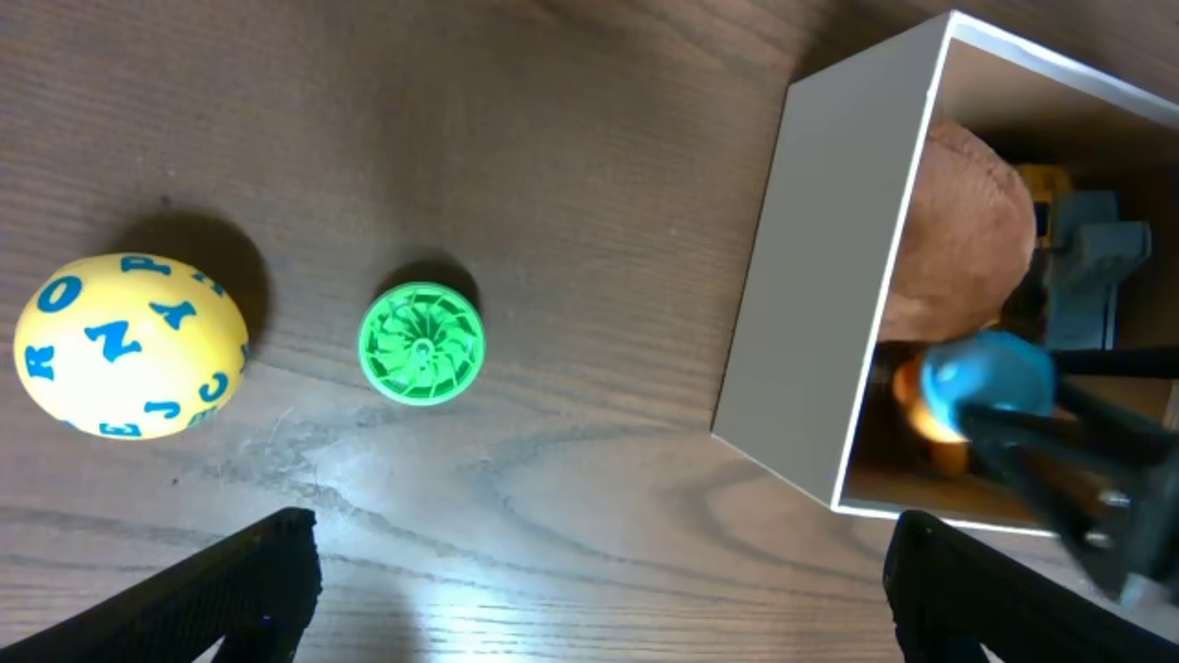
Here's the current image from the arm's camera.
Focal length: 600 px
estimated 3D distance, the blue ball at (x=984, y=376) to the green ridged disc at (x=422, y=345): 0.237 metres
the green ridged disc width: 0.051 metres
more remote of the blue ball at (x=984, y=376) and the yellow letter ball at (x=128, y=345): the blue ball
